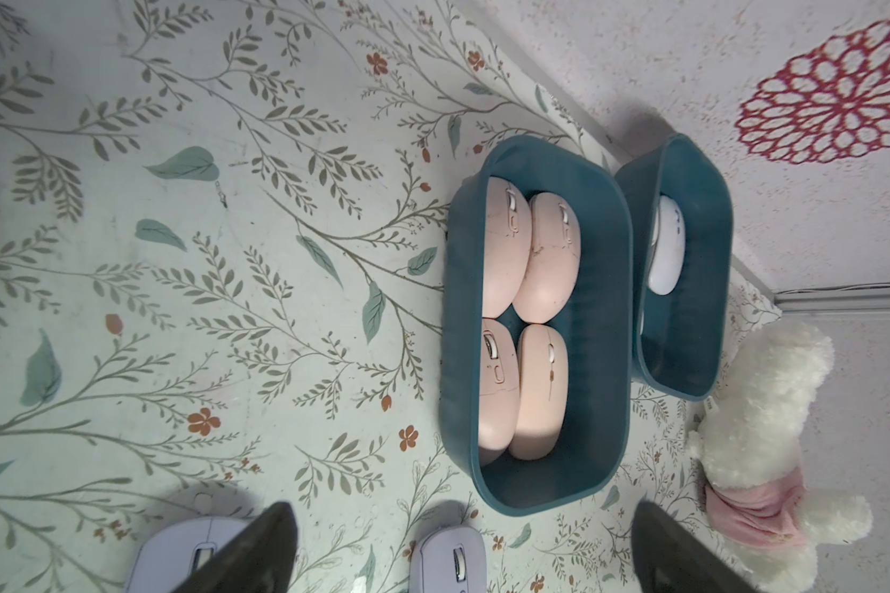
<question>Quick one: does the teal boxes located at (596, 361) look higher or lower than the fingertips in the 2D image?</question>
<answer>higher</answer>
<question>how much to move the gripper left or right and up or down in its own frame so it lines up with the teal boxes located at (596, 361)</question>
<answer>right: 117mm, down: 94mm</answer>
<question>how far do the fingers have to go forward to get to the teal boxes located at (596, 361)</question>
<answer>214mm</answer>
